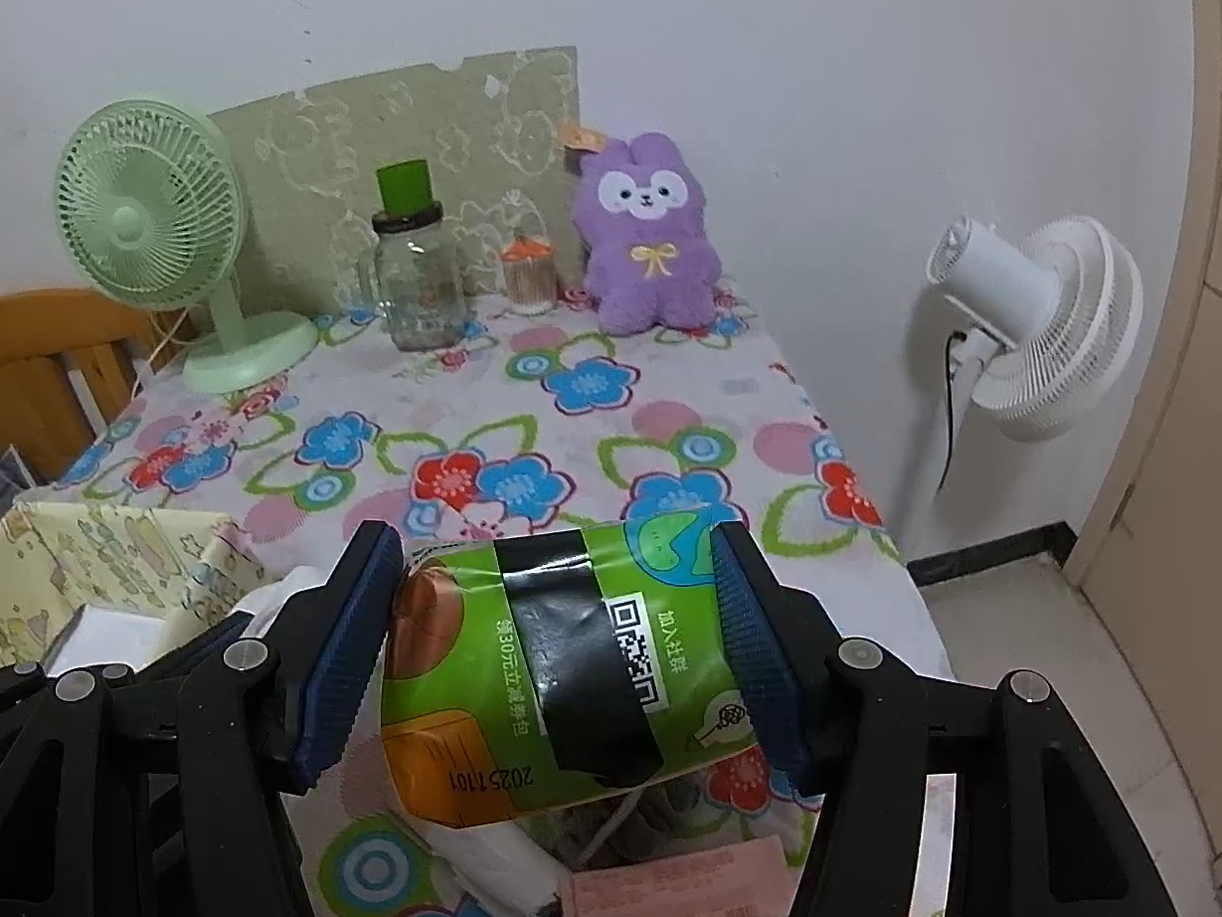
An arrow drawn on the photo from the purple plush to the green fan points which way horizontally, left or right?
1) left
2) right
1
Scanning the photo from right to left, which object comes up first: the green fan or the purple plush?
1) the green fan
2) the purple plush
2
